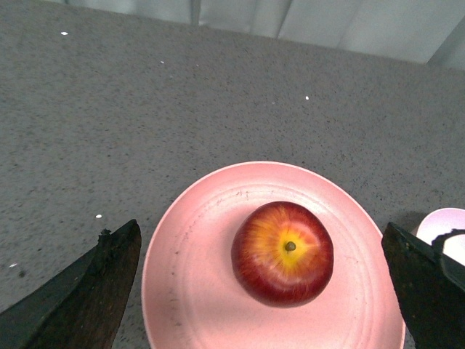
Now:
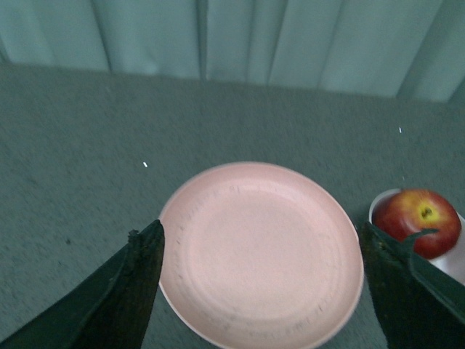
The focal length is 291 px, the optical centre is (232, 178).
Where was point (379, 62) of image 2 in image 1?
[423, 18]
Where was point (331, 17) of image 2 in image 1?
out of view
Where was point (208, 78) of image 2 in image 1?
[201, 23]
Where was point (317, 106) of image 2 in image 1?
[338, 72]
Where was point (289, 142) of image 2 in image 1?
[306, 123]
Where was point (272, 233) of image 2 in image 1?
hidden
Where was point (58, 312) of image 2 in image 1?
on the gripper
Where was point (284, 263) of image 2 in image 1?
hidden
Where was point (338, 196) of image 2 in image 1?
[366, 202]
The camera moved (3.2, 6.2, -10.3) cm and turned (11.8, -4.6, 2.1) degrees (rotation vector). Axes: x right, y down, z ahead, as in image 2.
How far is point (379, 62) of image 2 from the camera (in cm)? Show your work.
Match in image 1: (423, 18)
Lens distortion: small
With the camera's turn undone = (423, 18) rotated by (-11.8, 4.6, -2.1) degrees = (434, 76)
Disparity in x = 434 - 379 = 55 px
Pixels from centre = 434 - 232 = 202 px
Depth = (focal length * move right - pixels from centre * move ahead) / disparity = (291 * 3.2 - 202 * (-10.3)) / 55 = (931.2 - (-2080.6)) / 55 = 3011.8 / 55 = 54.8 cm
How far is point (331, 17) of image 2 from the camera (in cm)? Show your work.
Match in image 1: out of view, so can't triangulate
Depth by eye ≈ 48.4 cm
